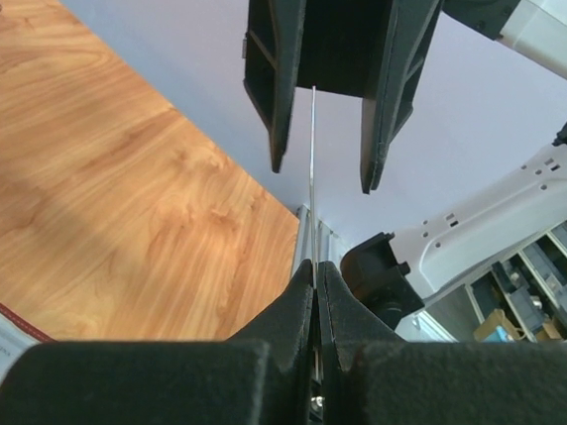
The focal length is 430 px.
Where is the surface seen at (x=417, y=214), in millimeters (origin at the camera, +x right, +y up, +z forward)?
(246, -4, 761)

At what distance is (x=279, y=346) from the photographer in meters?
0.077

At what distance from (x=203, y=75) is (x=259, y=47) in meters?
0.531

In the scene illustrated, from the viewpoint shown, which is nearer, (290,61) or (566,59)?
(290,61)

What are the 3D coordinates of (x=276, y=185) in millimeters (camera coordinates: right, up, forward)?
(-11, 47, 760)

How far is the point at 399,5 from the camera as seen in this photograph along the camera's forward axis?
0.473ft

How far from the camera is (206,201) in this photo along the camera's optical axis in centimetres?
53.9

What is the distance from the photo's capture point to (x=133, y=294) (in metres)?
0.363

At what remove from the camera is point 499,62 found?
0.608 metres

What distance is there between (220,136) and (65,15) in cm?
26.3

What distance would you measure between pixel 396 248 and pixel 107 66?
0.438m

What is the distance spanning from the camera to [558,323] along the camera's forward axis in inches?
149.47

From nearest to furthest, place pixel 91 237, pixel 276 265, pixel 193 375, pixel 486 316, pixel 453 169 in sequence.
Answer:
pixel 193 375 < pixel 91 237 < pixel 276 265 < pixel 453 169 < pixel 486 316

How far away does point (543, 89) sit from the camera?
612 mm

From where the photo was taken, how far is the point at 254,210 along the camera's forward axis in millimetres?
614

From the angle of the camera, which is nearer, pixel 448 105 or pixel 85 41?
pixel 85 41

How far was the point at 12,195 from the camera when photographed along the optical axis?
344mm

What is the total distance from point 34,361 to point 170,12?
2.263 ft

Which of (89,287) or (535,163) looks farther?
(535,163)

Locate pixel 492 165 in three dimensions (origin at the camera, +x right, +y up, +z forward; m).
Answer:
(0.352, 0.079, 0.690)

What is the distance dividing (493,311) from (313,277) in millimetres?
4738

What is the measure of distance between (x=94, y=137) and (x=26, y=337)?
0.819ft

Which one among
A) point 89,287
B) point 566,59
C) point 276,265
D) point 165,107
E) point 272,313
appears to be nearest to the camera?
point 272,313
